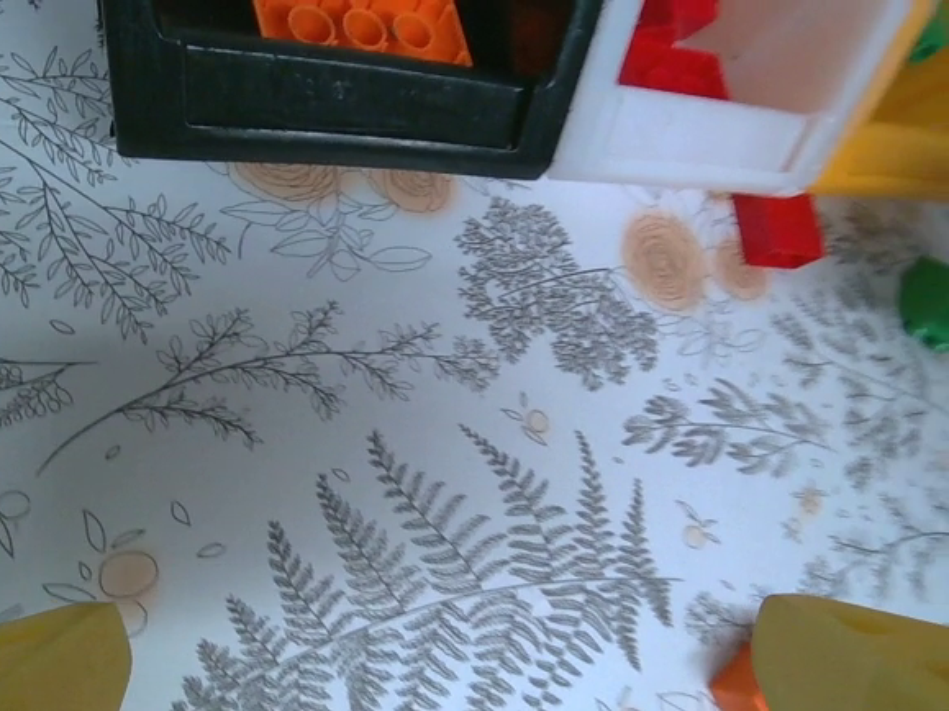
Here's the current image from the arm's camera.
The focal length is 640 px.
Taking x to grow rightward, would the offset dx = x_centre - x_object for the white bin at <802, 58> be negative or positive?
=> negative
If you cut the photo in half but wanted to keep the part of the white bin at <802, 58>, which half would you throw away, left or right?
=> left
